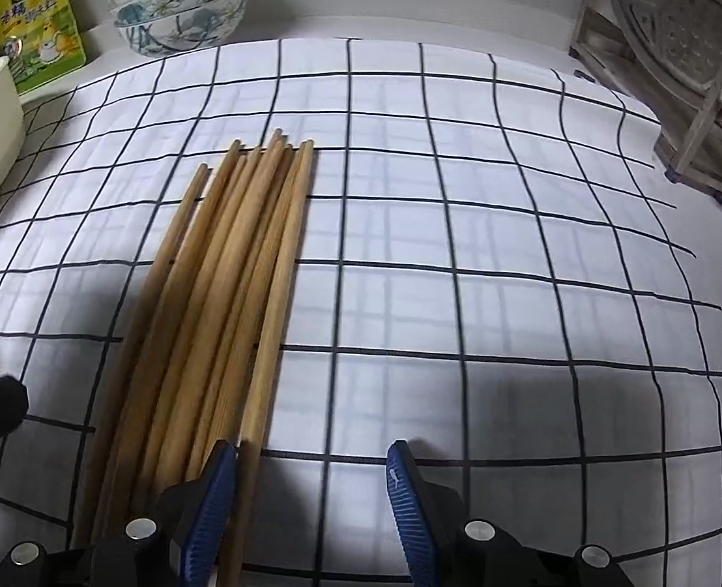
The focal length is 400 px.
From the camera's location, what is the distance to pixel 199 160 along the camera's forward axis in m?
0.203

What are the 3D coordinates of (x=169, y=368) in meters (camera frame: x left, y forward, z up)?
(0.070, 0.134, -0.026)

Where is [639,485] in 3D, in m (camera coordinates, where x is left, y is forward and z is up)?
(-0.114, 0.117, -0.068)

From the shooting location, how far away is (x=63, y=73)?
324mm

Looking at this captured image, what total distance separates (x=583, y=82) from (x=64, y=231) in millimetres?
342

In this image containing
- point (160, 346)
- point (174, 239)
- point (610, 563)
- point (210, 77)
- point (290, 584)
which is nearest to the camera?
point (610, 563)

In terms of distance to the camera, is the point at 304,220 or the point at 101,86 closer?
the point at 304,220

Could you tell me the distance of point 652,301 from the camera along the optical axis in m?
0.163

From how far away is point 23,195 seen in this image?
0.197 m

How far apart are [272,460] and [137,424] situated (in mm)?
51

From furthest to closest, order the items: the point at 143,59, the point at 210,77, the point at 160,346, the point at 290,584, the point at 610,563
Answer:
the point at 143,59, the point at 210,77, the point at 160,346, the point at 290,584, the point at 610,563

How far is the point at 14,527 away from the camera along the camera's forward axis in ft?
0.305

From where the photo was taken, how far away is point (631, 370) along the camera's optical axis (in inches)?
5.64

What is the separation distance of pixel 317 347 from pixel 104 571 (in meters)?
0.104

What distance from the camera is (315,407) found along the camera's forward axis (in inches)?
5.18

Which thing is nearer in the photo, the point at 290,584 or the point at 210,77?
the point at 290,584

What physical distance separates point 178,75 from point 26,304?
0.642 feet

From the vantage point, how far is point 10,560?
43 millimetres

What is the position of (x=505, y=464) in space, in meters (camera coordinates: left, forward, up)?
(-0.052, 0.123, -0.056)

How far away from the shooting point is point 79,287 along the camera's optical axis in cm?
15.6

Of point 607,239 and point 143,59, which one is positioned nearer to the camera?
point 607,239

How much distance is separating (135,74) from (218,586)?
0.340 metres

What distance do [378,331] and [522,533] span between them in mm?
90
